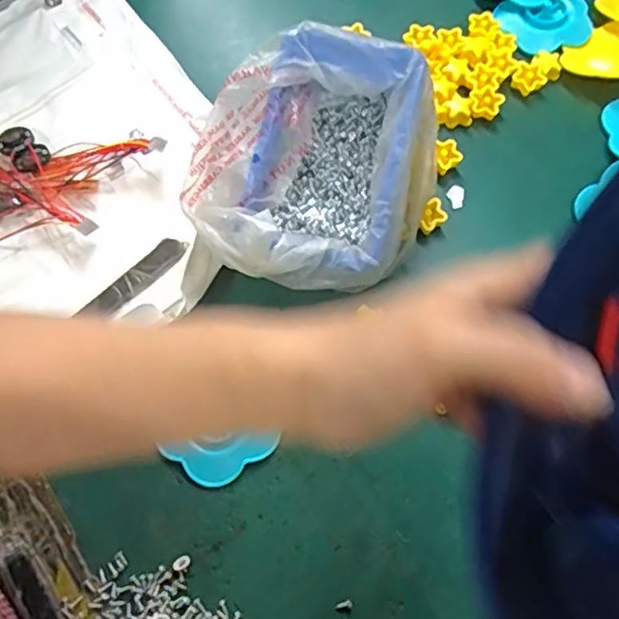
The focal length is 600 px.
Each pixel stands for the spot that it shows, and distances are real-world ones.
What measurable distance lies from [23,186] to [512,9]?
1.405 feet

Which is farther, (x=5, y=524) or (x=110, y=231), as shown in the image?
(x=110, y=231)

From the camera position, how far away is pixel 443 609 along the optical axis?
34.8 centimetres

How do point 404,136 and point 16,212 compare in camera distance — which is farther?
point 16,212

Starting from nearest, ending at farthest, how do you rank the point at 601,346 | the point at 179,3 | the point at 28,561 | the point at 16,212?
the point at 601,346 < the point at 28,561 < the point at 16,212 < the point at 179,3

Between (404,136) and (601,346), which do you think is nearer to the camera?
(601,346)

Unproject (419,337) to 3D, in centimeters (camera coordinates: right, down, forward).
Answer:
(3.4, 0.9, 18.5)

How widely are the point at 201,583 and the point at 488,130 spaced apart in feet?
1.286

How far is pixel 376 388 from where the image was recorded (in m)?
0.198

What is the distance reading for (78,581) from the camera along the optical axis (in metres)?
0.359

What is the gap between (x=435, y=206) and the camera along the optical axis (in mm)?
443

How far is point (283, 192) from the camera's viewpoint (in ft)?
1.333

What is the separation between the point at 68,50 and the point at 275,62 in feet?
0.727

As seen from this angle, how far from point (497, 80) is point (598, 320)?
1.143 ft

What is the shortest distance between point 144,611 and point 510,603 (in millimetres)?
225

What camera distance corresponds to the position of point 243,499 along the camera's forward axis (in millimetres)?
379

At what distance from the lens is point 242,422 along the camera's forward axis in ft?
0.761

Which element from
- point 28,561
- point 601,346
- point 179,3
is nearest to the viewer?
point 601,346

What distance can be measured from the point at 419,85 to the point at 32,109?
310 mm

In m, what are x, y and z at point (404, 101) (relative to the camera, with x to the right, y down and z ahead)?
(0.062, -0.136, 0.392)

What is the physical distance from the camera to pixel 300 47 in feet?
1.318

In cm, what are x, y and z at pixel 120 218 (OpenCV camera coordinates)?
(-14.7, -7.1, 46.7)

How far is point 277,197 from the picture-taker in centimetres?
40.3
